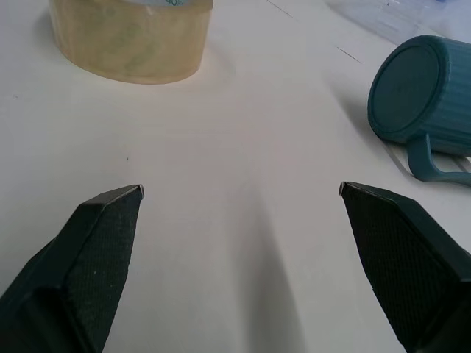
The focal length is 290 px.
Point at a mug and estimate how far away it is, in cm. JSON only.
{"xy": [427, 96], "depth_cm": 19.2}
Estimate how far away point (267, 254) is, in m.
0.131
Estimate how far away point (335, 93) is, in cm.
26.5
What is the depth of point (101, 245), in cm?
6.9
